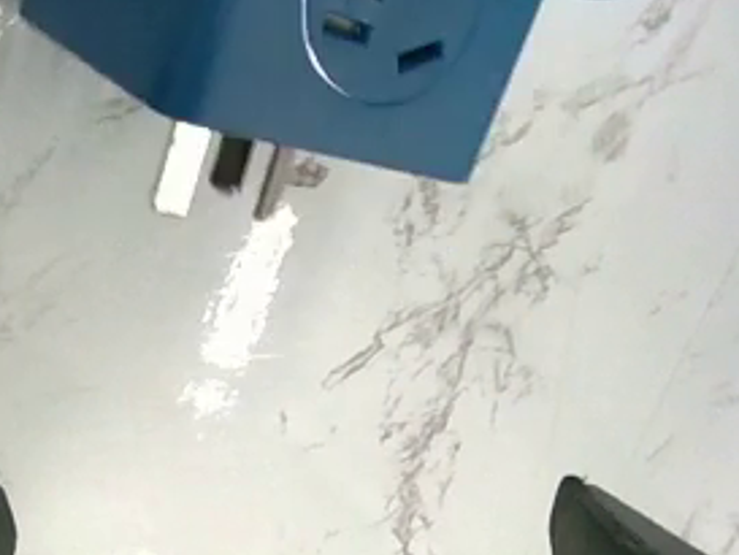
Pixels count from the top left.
1. What's the distance between the surface at (60, 152) and the surface at (605, 263)?
(1) 165 millimetres
(2) 351 millimetres
1
2. What's the distance between the surface at (250, 485) and the surface at (415, 494)?
(1) 31 millimetres
(2) 59 millimetres
(3) 109 millimetres
2
3. What's the distance between the surface at (596, 364) and the surface at (569, 101)?
(1) 88 millimetres
(2) 63 millimetres
(3) 44 millimetres
1
4. What's the depth of the surface at (285, 450) in this frame?
(1) 178 millimetres
(2) 122 millimetres
(3) 260 millimetres
(4) 381 millimetres
3
5. Depth reading at the surface at (60, 152)?
(1) 94 millimetres
(2) 196 millimetres
2
6. Say how much deeper the surface at (596, 364) sits than the surface at (569, 101).
(1) 53 millimetres
(2) 12 millimetres
(3) 25 millimetres
(4) 5 millimetres
1
7. Let me know how far beyond the surface at (250, 485) the surface at (605, 263) sits along the viewing direction.
(1) 81 millimetres
(2) 144 millimetres
(3) 46 millimetres
3
